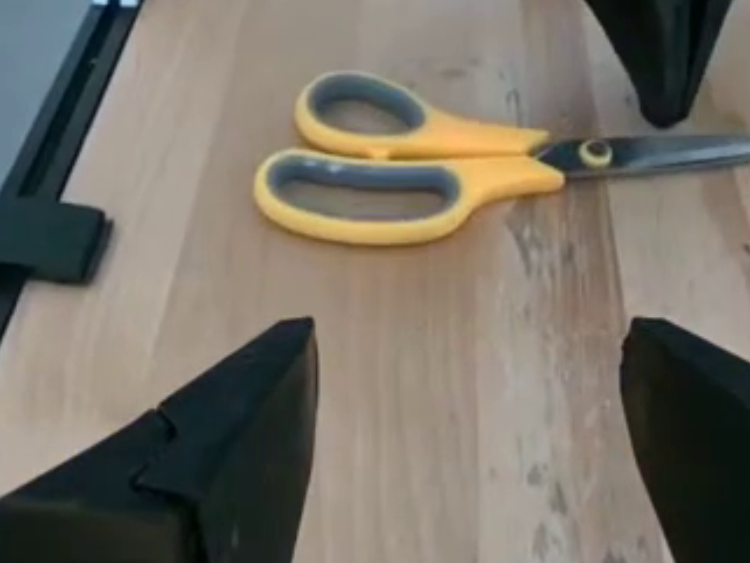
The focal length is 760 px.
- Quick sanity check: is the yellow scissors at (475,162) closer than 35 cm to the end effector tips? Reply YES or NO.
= YES
